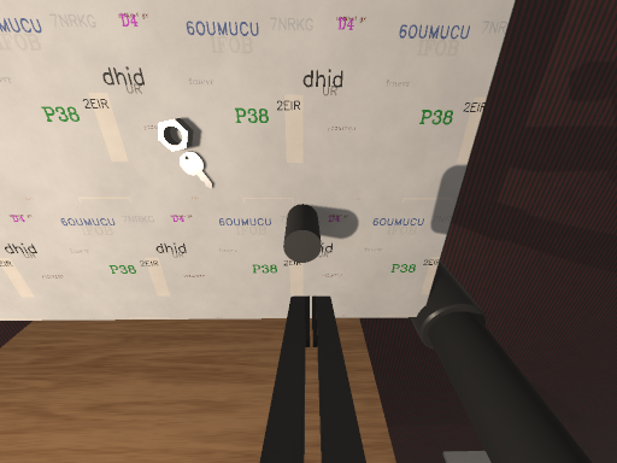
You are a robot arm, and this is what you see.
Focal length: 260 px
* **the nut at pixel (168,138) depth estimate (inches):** 10
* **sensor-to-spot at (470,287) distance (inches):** 54
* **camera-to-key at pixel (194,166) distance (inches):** 10
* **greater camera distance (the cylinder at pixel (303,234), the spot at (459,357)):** spot at (459,357)
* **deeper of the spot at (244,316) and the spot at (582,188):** spot at (582,188)
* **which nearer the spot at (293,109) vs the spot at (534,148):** spot at (293,109)
